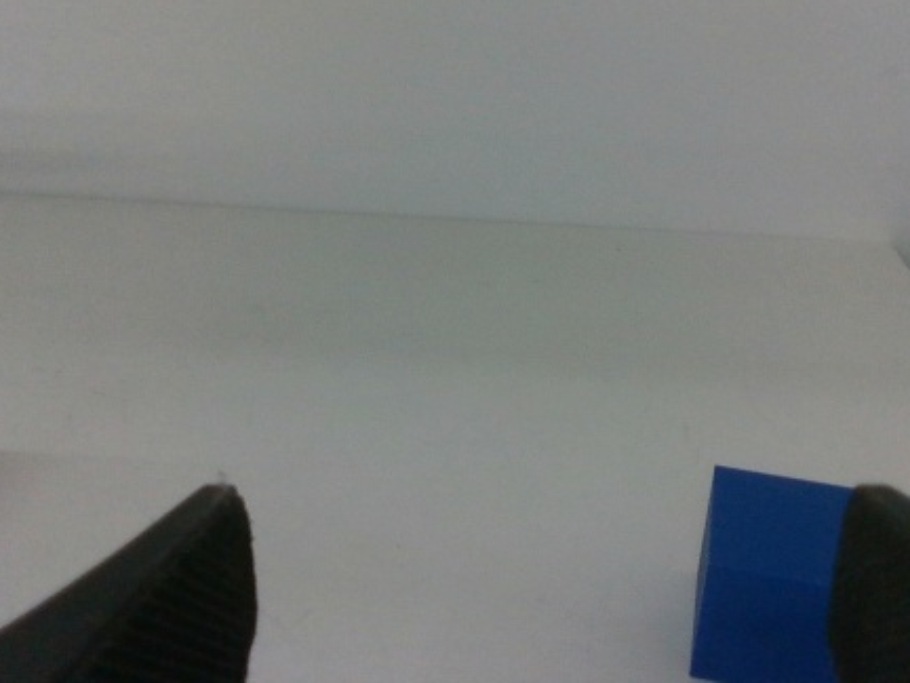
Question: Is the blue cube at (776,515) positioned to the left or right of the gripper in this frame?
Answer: Easy: right.

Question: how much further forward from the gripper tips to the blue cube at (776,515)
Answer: 15.9 centimetres or so.

